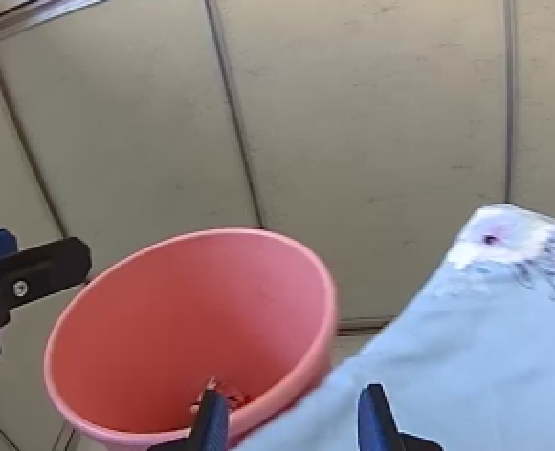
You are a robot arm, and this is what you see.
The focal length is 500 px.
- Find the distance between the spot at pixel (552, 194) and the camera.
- Roughly 0.705 meters.
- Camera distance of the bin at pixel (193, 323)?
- Estimated at 0.476 meters.
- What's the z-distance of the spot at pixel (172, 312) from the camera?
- Its depth is about 0.464 meters.
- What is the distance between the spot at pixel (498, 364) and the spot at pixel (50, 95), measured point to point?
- 0.745 meters or so.
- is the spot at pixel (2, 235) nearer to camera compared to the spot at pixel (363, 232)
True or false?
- true
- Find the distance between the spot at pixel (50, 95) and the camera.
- Approximately 0.737 meters.
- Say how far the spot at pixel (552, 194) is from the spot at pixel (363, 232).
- I get 0.316 meters.
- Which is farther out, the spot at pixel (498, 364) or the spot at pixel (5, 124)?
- The spot at pixel (5, 124).
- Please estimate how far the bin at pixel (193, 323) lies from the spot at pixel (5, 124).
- Approximately 0.535 meters.
